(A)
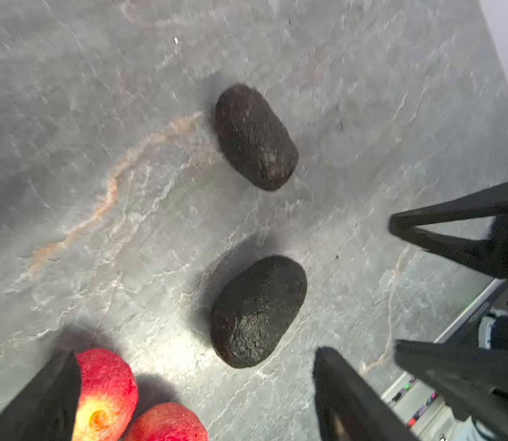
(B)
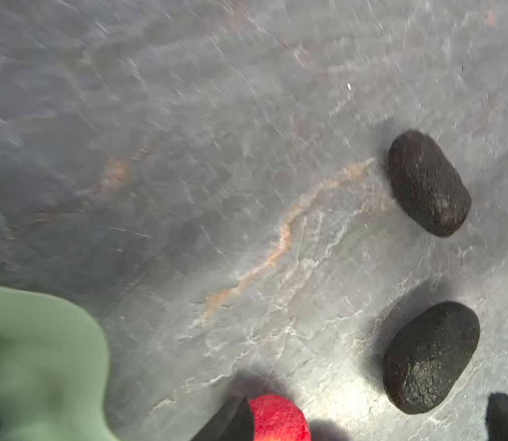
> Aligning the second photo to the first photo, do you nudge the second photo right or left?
left
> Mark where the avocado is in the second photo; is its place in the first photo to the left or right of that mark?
left
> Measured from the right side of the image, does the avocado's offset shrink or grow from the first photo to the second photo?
shrink
